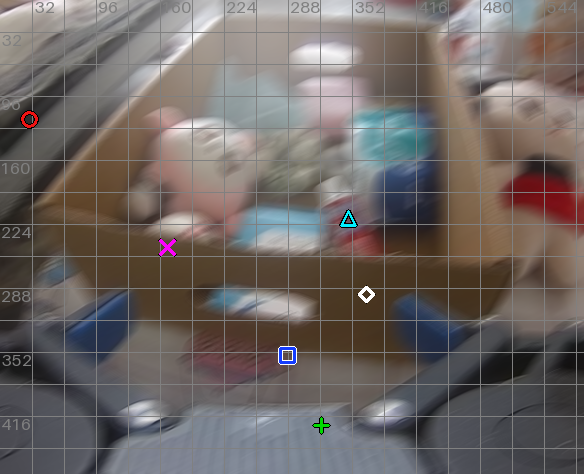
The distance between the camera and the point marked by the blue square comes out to 10.8 in.
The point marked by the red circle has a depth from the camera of 21.4 in.
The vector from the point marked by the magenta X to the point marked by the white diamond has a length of 4.3 in.
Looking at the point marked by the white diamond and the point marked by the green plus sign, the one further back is the point marked by the white diamond.
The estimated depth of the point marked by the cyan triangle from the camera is 12.4 in.
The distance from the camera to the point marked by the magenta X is 8.5 in.
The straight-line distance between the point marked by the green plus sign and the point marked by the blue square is 8.6 in.
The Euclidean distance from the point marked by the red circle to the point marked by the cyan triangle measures 21.5 in.
